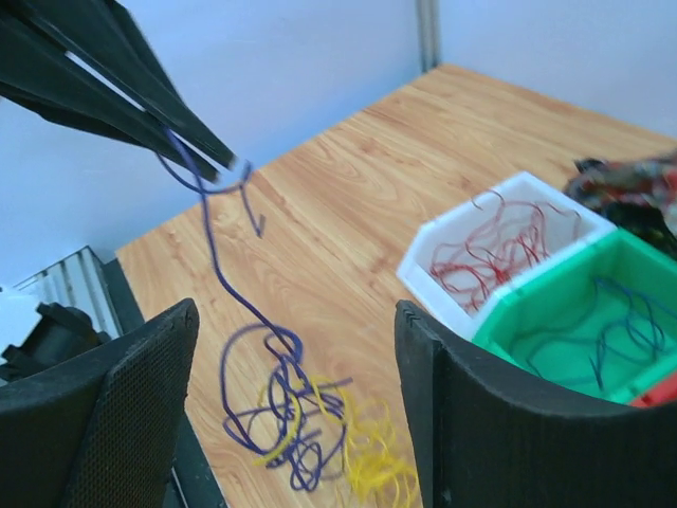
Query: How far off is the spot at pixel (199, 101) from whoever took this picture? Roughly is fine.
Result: ~71 cm
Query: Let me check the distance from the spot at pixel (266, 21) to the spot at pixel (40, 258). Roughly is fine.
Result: ~52 cm
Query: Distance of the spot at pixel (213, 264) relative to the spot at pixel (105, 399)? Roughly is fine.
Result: ~58 cm
